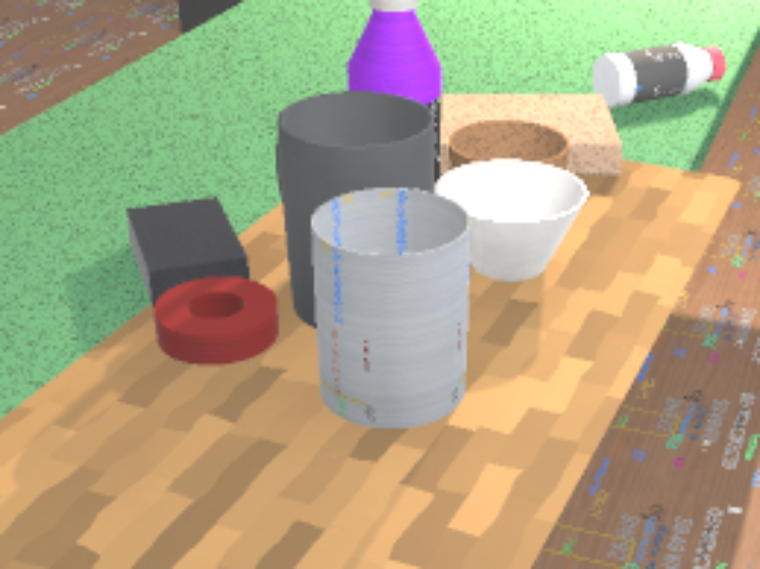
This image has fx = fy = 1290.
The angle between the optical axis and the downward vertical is 62 deg.
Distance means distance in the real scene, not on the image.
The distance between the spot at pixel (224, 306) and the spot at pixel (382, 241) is 11.7 centimetres.
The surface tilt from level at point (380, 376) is 89 deg.
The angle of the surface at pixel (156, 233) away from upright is 89 deg.
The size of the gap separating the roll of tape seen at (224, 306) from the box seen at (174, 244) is 0.6 centimetres.
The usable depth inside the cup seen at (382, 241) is 9.6 centimetres.
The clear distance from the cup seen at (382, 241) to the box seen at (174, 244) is 9.9 centimetres.
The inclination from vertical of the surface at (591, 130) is 89 deg.
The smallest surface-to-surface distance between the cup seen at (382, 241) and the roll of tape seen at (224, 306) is 4.3 centimetres.
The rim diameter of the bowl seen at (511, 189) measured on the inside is 9.0 centimetres.
